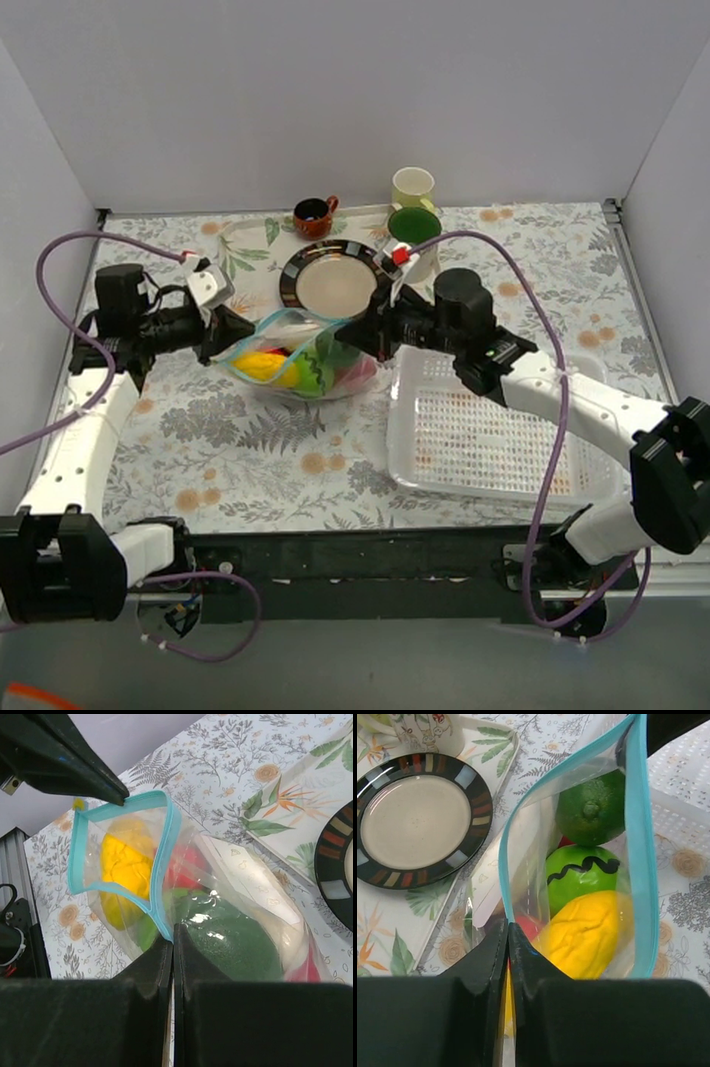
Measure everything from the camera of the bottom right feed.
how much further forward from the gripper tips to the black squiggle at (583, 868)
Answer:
8 centimeters forward.
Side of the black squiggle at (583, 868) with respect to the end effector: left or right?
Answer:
For the black squiggle at (583, 868), it's right.
